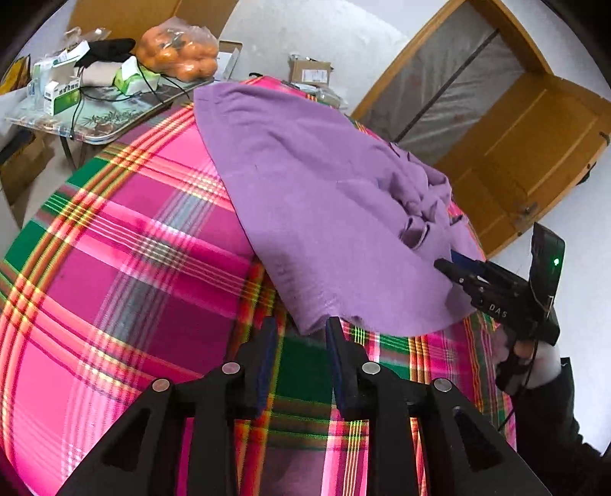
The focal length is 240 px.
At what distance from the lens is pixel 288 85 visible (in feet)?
1.549

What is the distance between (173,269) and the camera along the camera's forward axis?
122mm

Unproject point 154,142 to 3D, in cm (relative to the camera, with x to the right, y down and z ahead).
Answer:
(-13.6, -10.9, 16.3)

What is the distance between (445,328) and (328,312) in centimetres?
17.2

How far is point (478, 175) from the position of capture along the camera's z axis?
111.8 cm

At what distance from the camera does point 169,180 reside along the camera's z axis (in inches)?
5.94

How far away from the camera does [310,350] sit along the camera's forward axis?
0.138 meters

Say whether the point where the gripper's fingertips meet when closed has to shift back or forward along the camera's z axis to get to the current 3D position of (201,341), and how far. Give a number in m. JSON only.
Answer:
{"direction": "back", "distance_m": 0.021}

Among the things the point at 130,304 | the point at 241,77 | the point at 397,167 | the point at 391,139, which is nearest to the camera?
the point at 130,304

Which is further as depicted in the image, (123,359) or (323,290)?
(323,290)

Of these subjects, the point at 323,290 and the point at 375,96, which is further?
the point at 375,96

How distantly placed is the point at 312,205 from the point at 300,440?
0.169m

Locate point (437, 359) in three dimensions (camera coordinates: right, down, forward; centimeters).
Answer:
(13.3, 9.7, 19.5)

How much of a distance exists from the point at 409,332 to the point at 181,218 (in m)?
0.205

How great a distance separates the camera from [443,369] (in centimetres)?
19.1

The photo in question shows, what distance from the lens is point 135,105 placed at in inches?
13.90

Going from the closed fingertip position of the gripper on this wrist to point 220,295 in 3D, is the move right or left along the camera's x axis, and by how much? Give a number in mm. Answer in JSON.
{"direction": "left", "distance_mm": 48}

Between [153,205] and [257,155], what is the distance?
4.32 inches

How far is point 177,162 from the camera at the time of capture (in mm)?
164

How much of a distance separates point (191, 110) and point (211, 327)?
0.251m

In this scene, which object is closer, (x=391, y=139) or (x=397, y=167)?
(x=397, y=167)

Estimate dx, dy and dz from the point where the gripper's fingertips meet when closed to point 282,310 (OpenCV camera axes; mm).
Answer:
(-13, -5, 15)

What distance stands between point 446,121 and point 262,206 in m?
1.900

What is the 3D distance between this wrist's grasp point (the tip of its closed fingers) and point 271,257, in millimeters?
50

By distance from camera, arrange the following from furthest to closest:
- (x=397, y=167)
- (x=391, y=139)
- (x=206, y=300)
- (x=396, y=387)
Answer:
1. (x=391, y=139)
2. (x=397, y=167)
3. (x=206, y=300)
4. (x=396, y=387)

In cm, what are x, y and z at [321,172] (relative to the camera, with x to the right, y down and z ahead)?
(1.7, -8.8, 22.0)

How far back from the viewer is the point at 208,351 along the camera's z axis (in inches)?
4.28
